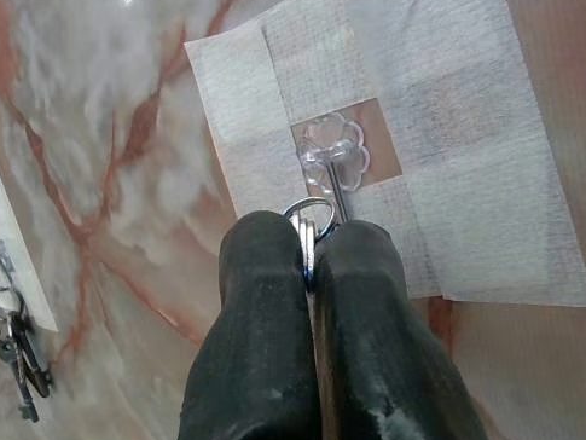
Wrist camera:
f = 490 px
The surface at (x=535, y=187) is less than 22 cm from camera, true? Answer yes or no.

Yes.

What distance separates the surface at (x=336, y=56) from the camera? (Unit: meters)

From the lens, the surface at (x=336, y=56) is about 0.133 m away.

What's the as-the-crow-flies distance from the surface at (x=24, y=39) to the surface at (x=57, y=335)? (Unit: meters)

Measured in 3D, the distance from the surface at (x=24, y=39) to the surface at (x=57, y=335) is 0.189 m.

